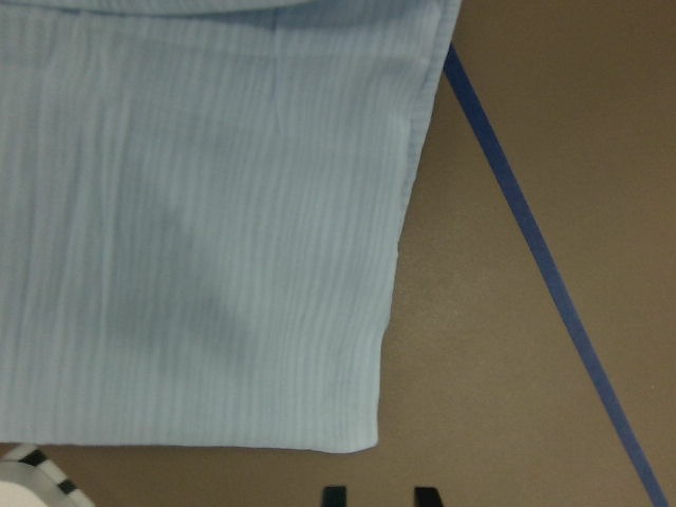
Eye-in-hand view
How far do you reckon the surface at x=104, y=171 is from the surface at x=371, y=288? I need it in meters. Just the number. 0.132
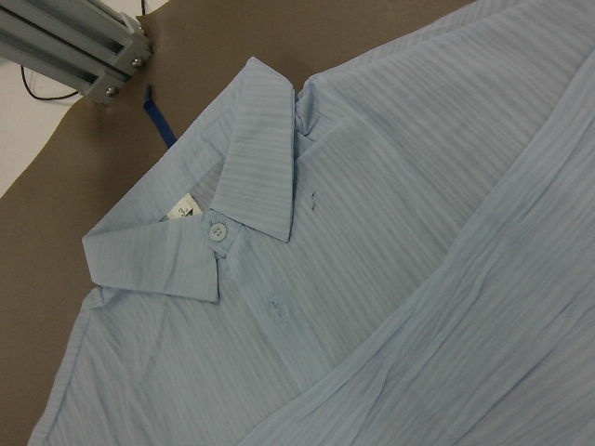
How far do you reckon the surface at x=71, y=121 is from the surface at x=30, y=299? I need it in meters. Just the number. 0.162
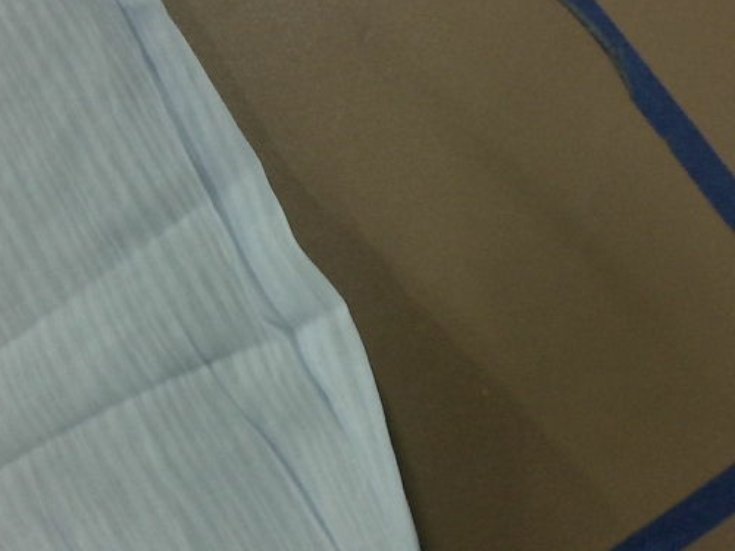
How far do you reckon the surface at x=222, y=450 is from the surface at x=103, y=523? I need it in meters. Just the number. 0.038
